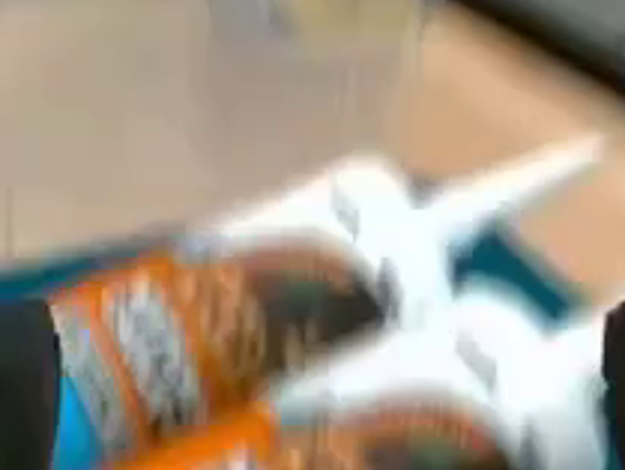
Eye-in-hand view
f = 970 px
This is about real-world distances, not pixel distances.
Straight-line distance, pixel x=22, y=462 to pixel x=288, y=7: 8.6in.
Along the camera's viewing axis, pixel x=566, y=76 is 19.0in out.
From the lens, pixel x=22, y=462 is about 3.6in away.
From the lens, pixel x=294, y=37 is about 11.9in away.
